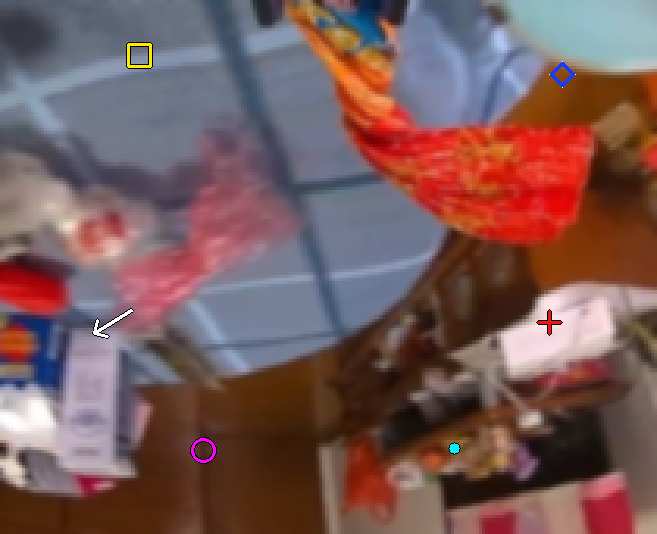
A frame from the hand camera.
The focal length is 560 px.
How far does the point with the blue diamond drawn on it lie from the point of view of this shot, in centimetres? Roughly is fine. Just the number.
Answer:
106
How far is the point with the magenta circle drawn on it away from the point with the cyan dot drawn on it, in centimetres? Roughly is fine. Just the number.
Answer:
240
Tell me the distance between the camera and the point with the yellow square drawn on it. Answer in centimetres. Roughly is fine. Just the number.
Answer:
21
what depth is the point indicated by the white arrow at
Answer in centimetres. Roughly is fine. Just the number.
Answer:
47
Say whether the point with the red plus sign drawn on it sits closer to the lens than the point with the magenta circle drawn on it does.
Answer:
Yes.
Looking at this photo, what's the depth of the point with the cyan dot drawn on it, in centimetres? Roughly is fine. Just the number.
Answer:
159
